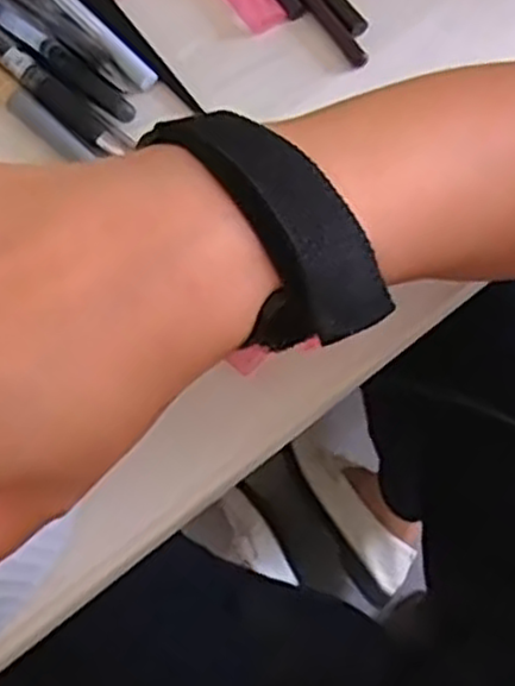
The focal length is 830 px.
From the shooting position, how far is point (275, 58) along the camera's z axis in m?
0.377

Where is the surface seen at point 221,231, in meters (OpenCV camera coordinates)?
(-0.008, -0.025, 0.185)

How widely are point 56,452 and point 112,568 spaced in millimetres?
148

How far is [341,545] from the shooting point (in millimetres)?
997

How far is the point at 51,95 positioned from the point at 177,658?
330mm

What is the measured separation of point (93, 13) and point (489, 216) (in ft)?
0.804

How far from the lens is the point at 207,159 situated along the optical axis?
191 millimetres

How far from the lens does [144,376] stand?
183 mm

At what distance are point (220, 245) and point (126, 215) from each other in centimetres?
2.2

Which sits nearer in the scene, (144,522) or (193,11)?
(144,522)

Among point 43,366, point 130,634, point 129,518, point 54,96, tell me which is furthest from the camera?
point 130,634

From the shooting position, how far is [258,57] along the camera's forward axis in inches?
14.88

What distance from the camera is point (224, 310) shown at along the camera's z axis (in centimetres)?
18.5

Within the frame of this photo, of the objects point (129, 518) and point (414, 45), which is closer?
point (129, 518)

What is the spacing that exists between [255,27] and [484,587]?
1.203 ft

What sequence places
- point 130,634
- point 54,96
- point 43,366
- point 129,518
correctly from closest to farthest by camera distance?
point 43,366
point 129,518
point 54,96
point 130,634

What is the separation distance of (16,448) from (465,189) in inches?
5.36

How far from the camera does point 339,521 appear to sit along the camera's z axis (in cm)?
100.8

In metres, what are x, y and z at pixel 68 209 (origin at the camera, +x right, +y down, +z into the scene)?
(-0.041, -0.030, 0.182)

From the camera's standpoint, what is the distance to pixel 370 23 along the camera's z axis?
37.8 cm

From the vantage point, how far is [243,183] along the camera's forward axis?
187 mm

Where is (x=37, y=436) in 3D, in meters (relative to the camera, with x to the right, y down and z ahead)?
(-0.045, 0.018, 0.178)

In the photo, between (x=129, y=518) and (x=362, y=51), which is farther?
(x=362, y=51)
